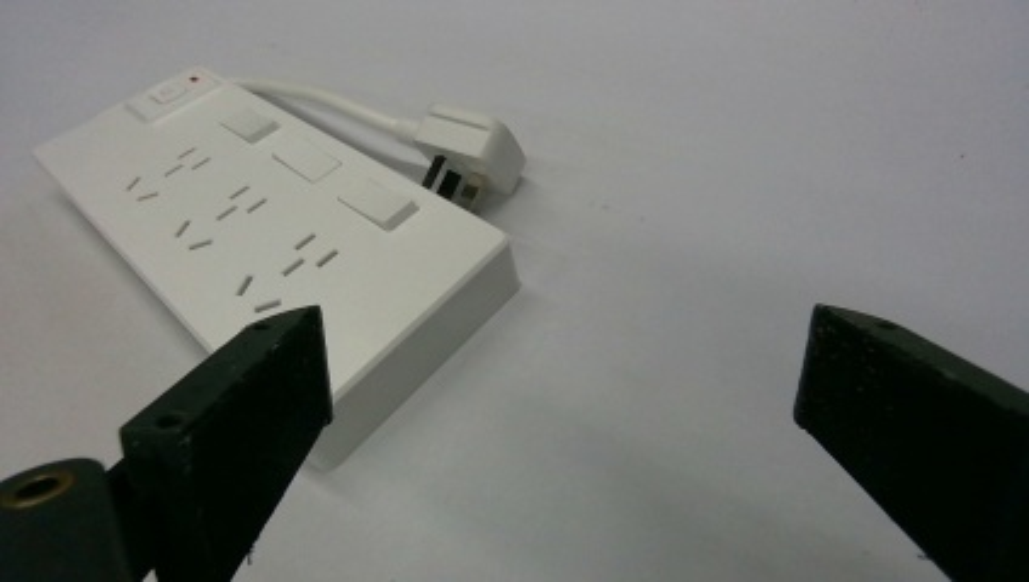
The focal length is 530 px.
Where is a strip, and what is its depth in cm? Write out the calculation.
Location: (277, 229)
Endpoints: (178, 316), (353, 148)
Span in pixels = sqrt((353 - 178)**2 + (316 - 148)**2) = 243 px
Physical span ~ 8.6 cm
Distance = focal length * physical span / span in pixels = 530 * 8.6 / 243 = 18.8 cm
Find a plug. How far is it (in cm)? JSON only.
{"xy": [474, 146], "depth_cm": 18.5}
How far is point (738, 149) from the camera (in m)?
0.216
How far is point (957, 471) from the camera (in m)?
0.066
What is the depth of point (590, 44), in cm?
28.1
